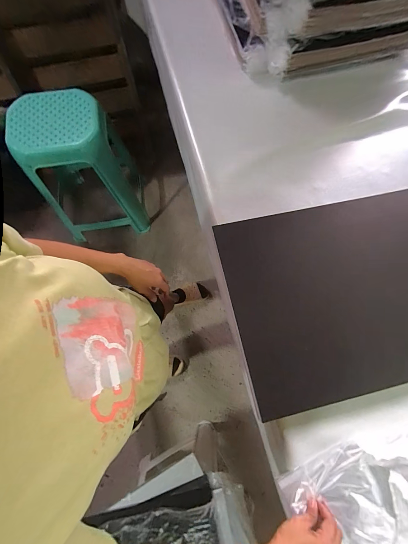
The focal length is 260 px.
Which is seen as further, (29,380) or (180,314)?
(180,314)

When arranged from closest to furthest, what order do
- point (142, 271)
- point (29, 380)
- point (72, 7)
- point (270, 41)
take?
point (29, 380)
point (142, 271)
point (270, 41)
point (72, 7)

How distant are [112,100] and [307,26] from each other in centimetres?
101.8

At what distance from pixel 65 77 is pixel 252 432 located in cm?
176.6

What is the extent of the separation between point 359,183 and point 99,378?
66.9cm

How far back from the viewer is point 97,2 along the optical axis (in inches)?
38.18

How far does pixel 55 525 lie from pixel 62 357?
0.393 feet

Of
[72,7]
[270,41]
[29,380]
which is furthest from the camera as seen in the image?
[72,7]

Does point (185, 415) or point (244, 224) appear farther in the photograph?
point (185, 415)

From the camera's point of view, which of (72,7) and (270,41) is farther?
(72,7)

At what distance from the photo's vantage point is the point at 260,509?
985mm

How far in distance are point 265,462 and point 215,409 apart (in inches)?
11.34

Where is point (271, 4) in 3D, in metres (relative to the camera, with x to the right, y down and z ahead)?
(0.141, -0.553, 0.551)

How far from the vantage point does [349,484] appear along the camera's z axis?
0.424 metres

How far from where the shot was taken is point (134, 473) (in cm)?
107.6

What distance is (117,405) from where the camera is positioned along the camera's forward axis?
257 mm

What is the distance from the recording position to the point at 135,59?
1114 mm

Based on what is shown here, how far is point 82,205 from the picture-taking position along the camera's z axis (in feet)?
4.992

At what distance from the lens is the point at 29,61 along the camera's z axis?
106.6 centimetres

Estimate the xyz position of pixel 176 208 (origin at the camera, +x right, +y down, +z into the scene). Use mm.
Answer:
(-153, -354, 1458)

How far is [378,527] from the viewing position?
0.403 meters

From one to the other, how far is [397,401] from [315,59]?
2.511 ft

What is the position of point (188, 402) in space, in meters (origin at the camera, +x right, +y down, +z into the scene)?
(-0.074, 0.610, 1.190)
